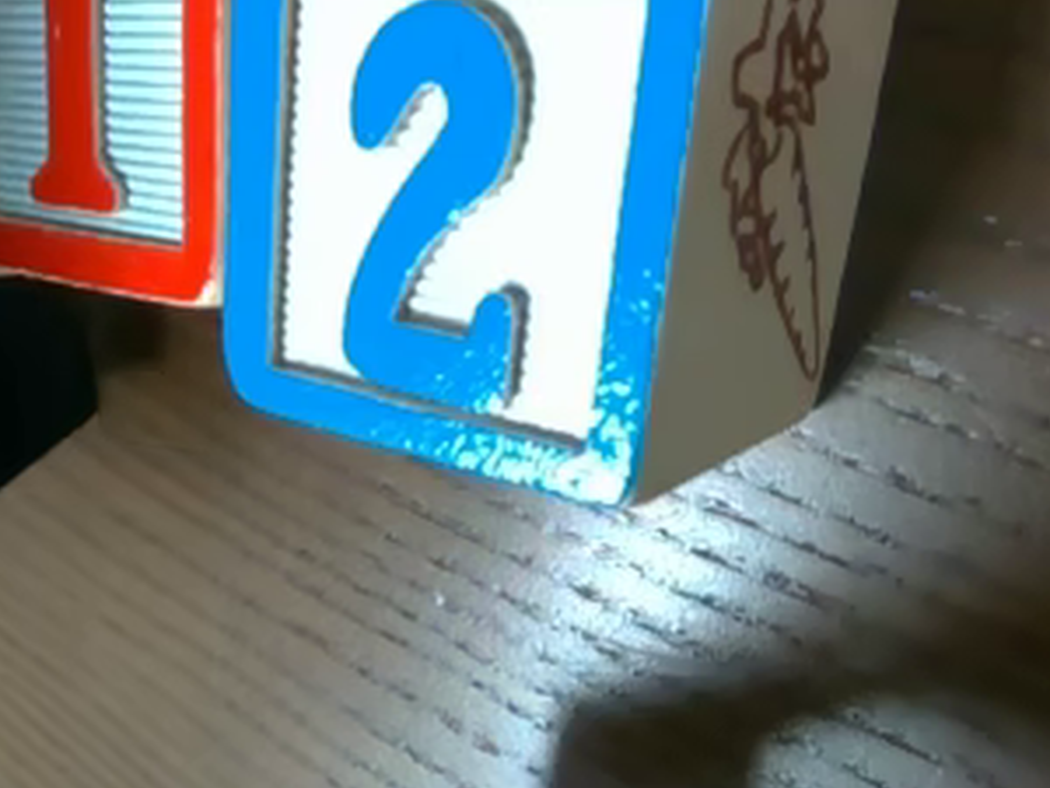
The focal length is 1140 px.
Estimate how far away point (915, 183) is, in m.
0.07
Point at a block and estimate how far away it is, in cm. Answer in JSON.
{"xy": [554, 85], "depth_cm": 5.4}
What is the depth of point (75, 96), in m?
0.07
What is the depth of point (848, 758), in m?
0.09
